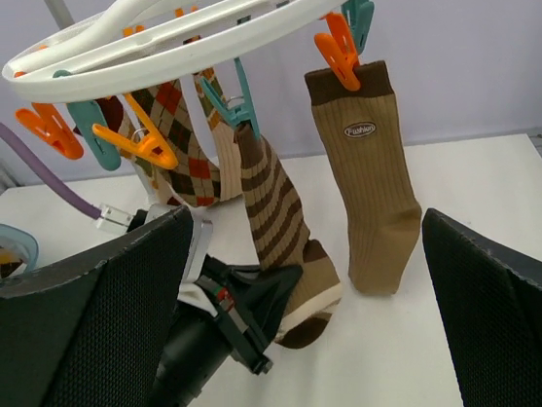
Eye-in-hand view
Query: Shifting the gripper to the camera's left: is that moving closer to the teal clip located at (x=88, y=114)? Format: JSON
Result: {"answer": "yes"}
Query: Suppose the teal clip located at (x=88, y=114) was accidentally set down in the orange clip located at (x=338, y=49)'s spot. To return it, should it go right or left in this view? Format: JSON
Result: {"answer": "left"}
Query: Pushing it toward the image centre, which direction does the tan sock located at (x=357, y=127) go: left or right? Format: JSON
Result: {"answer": "left"}
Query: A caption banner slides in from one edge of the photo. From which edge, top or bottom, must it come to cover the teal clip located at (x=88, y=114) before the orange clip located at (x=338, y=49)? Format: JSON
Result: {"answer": "bottom"}
